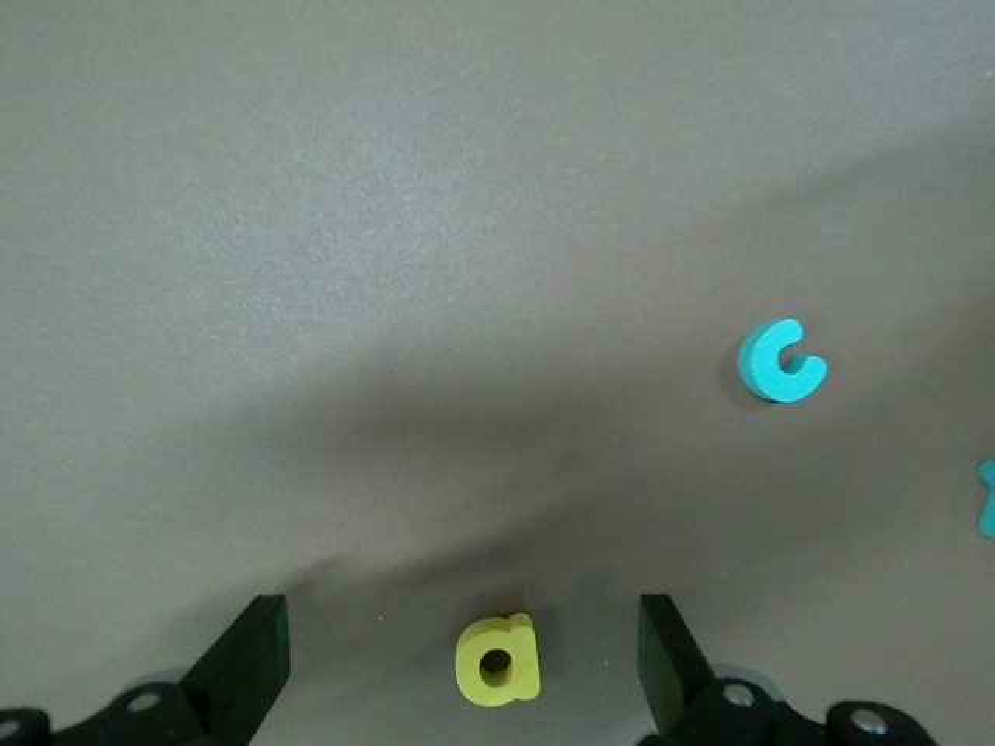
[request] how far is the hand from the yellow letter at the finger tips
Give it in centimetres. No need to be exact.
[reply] 3 cm
